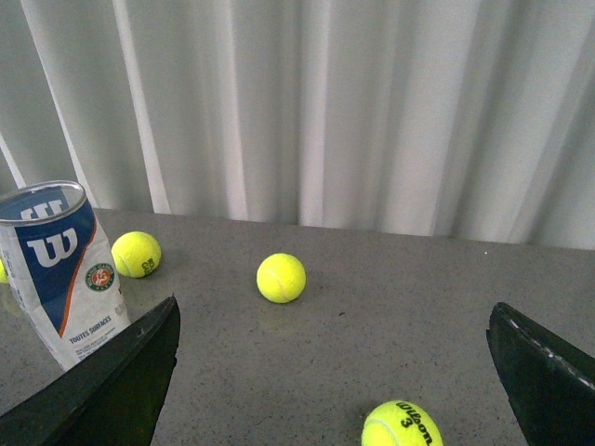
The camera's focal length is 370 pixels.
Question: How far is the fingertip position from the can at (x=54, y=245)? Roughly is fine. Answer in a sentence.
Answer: Measured at the fingertips, my distance to the can at (x=54, y=245) is 0.26 m.

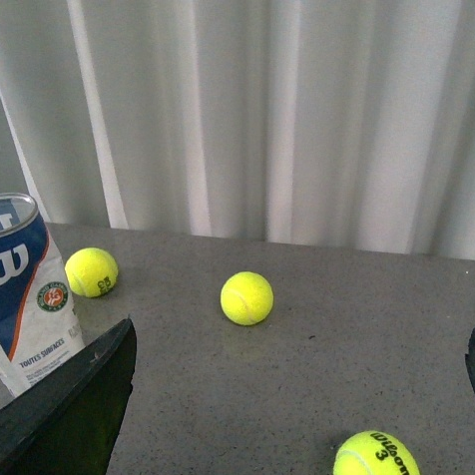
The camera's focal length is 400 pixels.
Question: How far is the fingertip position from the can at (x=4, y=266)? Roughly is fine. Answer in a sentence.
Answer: Measured at the fingertips, my distance to the can at (x=4, y=266) is 0.27 m.

